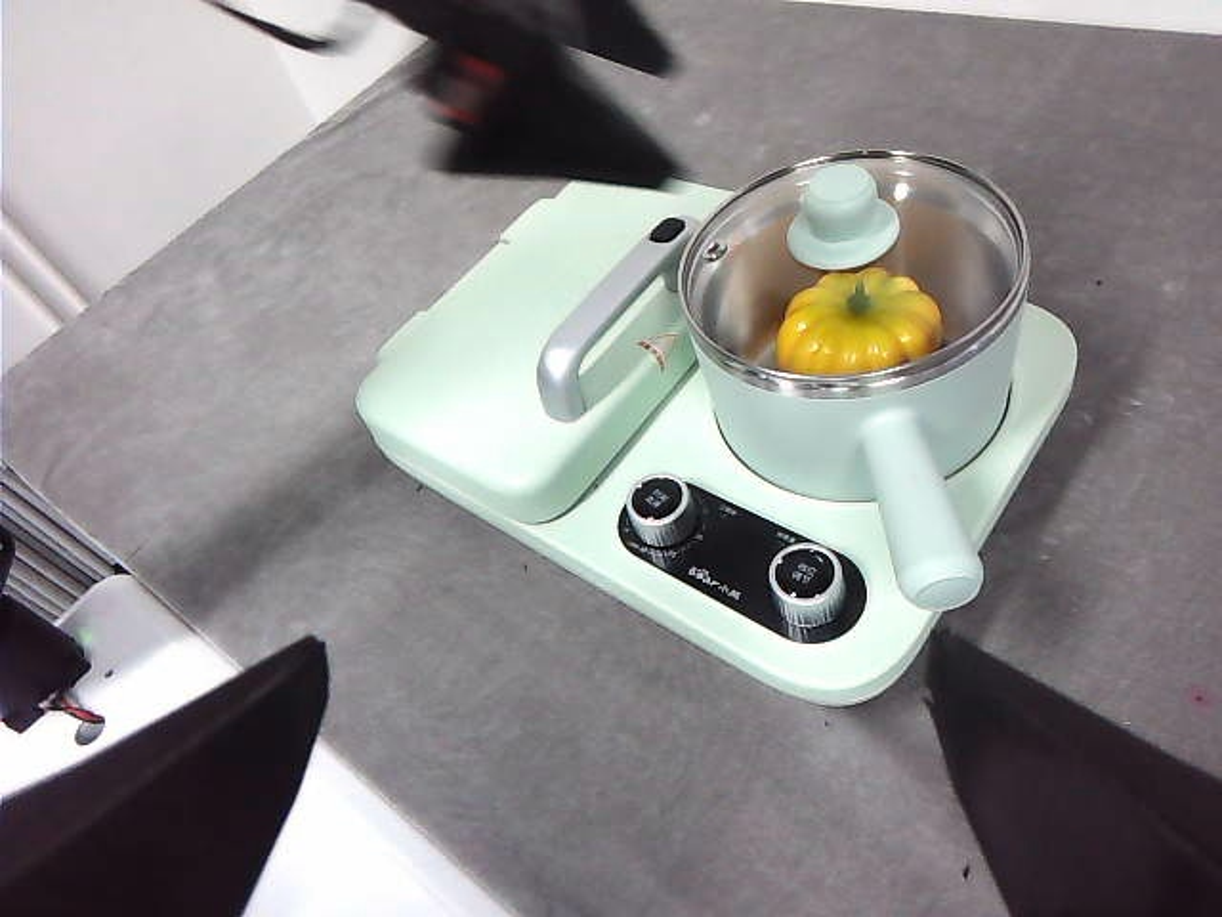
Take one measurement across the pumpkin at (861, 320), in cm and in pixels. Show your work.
Real span ≈ 7.8 cm
Opposite edges: (778, 329), (939, 313)
Span in pixels = sqrt((939 - 778)^2 + (329 - 313)^2) = 162 px
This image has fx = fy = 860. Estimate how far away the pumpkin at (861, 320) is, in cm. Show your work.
Depth = focal length * real span / span in pixels = 860 * 7.8 / 162 = 41.4 cm
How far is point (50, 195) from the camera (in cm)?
131.8
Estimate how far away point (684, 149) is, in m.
0.752
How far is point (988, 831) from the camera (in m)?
0.105
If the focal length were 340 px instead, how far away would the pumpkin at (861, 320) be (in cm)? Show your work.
Depth = focal length * real span / span in pixels = 340 * 7.8 / 162 = 16.4 cm
